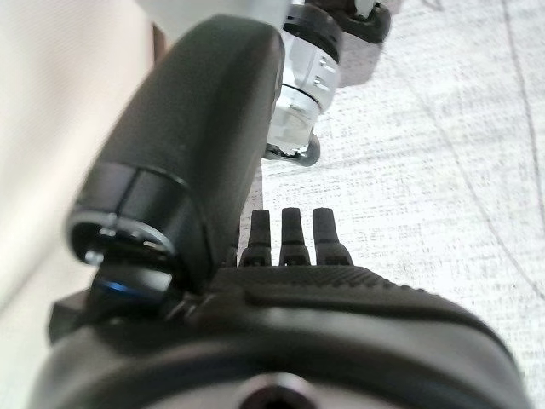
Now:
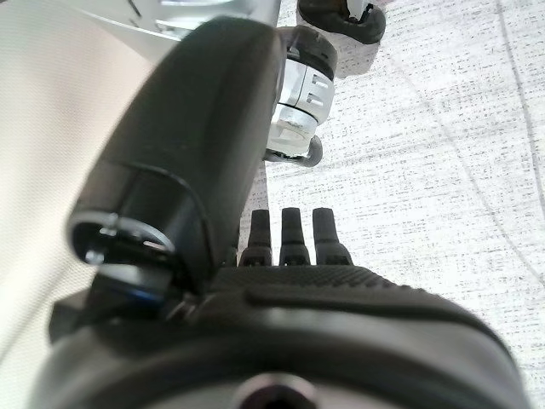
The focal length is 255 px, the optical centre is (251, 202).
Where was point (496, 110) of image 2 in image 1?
[496, 117]
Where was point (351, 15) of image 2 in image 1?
[358, 13]
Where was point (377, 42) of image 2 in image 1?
[382, 42]
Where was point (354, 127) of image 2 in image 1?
[354, 128]
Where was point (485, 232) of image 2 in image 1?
[480, 238]
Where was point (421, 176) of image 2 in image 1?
[419, 180]
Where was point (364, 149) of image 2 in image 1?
[363, 151]
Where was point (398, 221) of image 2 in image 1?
[394, 225]
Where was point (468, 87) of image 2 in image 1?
[469, 93]
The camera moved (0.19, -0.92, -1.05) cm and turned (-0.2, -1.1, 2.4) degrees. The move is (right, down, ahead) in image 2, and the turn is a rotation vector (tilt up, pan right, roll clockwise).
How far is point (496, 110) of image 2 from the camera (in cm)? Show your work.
In image 1: (496, 117)
Lens distortion: small
With the camera's turn undone = (496, 117) rotated by (0.2, 1.1, -2.4) degrees = (502, 104)
Disparity in x = 502 − 496 = 6 px, too small to triangulate
Estimated depth ≈ 55.3 cm
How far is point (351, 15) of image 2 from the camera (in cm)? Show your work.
In image 1: (358, 13)
Lens distortion: small
With the camera's turn undone = (358, 13) rotated by (0.2, 1.1, -2.4) degrees = (356, 6)
Disparity in y = 6 − 15 = -9 px, too small to triangulate
Estimated depth ≈ 56.0 cm
